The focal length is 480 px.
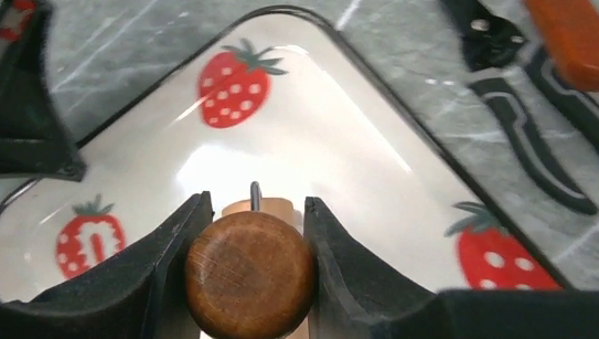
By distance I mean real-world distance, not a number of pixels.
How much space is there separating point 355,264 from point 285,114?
21.8cm

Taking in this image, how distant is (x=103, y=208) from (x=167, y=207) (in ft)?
0.138

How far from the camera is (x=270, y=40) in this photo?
31.0 cm

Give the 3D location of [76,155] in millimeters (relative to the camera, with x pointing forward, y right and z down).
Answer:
(286, -137, -9)

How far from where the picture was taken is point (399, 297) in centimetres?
7.5

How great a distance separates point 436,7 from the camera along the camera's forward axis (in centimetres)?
31.4

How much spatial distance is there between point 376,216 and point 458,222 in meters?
0.047

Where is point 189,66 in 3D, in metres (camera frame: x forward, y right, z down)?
(0.303, -0.072, -0.066)

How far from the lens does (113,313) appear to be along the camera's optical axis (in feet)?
0.203

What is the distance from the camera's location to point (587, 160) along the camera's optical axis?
288 millimetres

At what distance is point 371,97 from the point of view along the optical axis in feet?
0.972

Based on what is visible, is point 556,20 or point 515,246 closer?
point 556,20

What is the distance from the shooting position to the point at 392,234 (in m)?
0.285

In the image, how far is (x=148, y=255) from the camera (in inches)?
3.72

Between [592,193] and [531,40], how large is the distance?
9.8 cm

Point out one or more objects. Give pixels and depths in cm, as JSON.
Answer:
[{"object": "roller", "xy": [249, 277], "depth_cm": 9.7}, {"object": "plate", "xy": [318, 123], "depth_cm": 30.0}]

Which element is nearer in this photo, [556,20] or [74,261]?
[556,20]

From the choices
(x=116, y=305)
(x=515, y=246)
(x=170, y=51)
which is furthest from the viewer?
(x=170, y=51)
